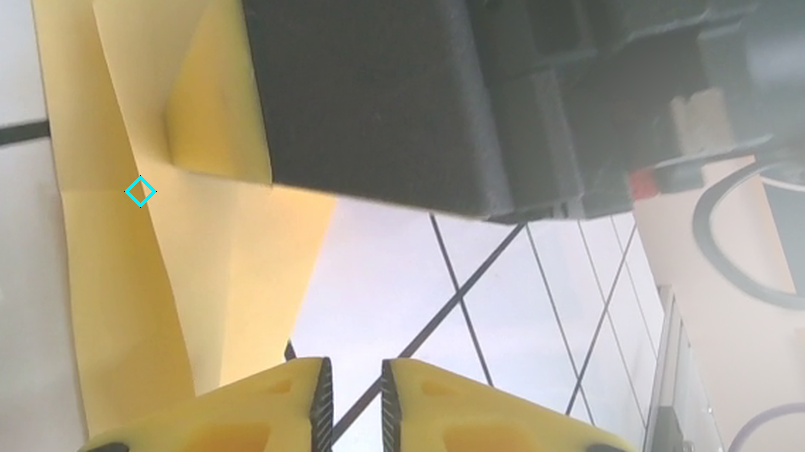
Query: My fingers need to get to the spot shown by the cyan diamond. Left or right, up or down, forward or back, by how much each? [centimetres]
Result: 4.9 left / 1.3 up / 4.4 forward
